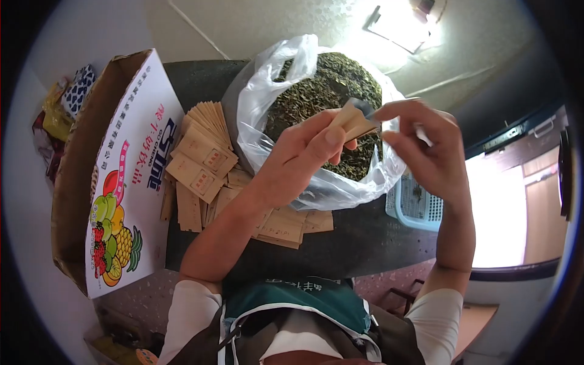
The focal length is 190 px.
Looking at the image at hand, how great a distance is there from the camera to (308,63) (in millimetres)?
251

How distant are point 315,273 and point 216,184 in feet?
0.930

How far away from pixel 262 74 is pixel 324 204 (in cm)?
19.8

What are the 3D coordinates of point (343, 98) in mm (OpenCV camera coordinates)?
(105, -146, 325)

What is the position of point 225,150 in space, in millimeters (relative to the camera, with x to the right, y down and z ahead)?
(-115, -43, 319)

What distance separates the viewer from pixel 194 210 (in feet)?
1.110

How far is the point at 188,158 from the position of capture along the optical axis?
30.6 centimetres

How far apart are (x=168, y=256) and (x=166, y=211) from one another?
0.113 meters

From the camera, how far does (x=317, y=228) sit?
0.391 metres

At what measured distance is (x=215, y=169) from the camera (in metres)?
0.334

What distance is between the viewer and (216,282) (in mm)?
254

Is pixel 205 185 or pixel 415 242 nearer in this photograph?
pixel 205 185

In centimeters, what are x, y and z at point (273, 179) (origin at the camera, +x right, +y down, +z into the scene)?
(-1.5, 0.4, 17.5)

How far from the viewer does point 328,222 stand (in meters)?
0.392

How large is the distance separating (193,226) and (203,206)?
0.053 m

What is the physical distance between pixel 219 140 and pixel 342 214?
1.012ft

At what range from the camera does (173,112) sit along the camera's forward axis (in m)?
0.288

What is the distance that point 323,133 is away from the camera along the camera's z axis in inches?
5.95

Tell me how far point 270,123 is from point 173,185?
0.228 metres
